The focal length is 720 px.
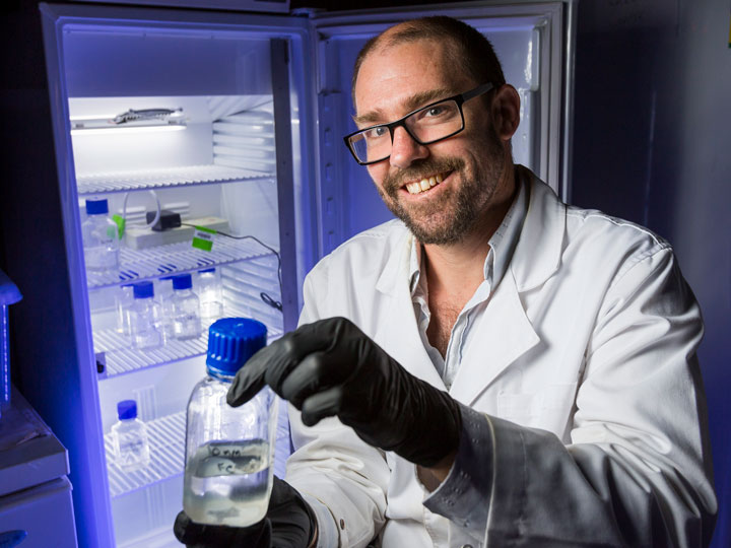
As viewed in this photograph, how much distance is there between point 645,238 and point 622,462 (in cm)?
49

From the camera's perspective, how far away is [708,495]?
3.64 ft

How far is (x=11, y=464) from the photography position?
1.69 metres

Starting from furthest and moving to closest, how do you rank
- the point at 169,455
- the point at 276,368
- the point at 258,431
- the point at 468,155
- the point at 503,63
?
the point at 169,455 > the point at 503,63 > the point at 468,155 > the point at 258,431 > the point at 276,368

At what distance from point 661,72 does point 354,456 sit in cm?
148

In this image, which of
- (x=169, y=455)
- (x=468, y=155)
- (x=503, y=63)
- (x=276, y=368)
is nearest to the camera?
(x=276, y=368)

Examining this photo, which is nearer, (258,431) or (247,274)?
(258,431)

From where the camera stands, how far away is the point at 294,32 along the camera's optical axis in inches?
86.1

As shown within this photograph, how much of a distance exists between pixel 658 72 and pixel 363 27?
0.90 m

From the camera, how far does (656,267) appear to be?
4.25 feet

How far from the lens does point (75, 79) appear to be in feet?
6.64

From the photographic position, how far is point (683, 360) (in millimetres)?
1165

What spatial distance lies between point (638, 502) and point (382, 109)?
860 millimetres

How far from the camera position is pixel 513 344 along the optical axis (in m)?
1.36

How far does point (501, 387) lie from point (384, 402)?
1.79 ft

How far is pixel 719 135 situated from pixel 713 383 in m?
0.74

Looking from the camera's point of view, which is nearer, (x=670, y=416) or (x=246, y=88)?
(x=670, y=416)

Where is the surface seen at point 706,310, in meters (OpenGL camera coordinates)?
(1.02, -0.11, -2.12)

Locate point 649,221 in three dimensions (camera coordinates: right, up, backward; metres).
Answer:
(0.90, 0.17, -2.25)

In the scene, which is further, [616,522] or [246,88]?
[246,88]

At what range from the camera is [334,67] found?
2.27m

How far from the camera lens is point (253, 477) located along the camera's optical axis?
90 centimetres

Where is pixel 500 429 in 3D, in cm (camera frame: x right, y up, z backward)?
(18, -21, -97)
